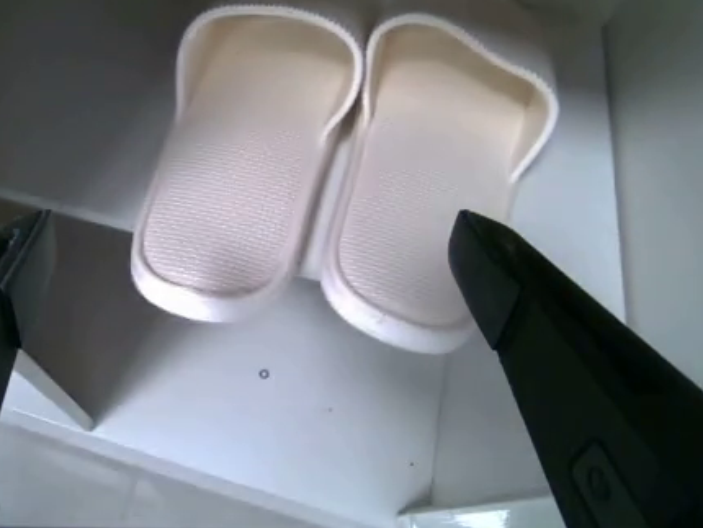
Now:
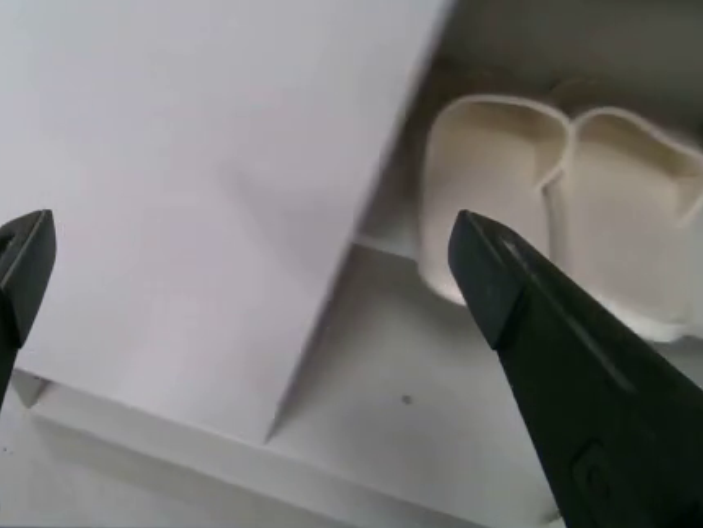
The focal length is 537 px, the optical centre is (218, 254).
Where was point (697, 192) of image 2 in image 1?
[539, 127]
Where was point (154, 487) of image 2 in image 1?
[18, 465]
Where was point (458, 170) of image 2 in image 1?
[224, 111]
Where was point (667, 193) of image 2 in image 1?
[513, 127]
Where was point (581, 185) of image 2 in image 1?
[384, 124]
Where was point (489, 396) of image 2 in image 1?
[363, 368]
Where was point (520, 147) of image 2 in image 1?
[317, 73]
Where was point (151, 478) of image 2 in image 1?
[16, 454]
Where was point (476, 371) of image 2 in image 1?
[353, 339]
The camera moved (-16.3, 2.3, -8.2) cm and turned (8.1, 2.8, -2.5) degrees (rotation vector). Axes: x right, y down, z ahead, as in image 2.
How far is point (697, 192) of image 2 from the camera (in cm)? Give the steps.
In image 1: (539, 127)
Lens distortion: too large to triangulate
Depth by eye: about 32.2 cm
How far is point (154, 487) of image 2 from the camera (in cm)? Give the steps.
In image 1: (18, 465)
Lens distortion: small
With the camera's turn undone = (18, 465) rotated by (-8.1, -2.8, 2.5) degrees = (-39, 553)
Parallax in x = -39 - 154 = -193 px
Pixels from centre = -39 - 218 = -257 px
Depth = (focal length * move right - pixels from centre * move ahead) / parallax = (537 * (-16.3) - (-257) * (-8.2)) / (-193) = (-8753.1 - 2107.4) / (-193) = -10860.5 / (-193) = 56.3 cm
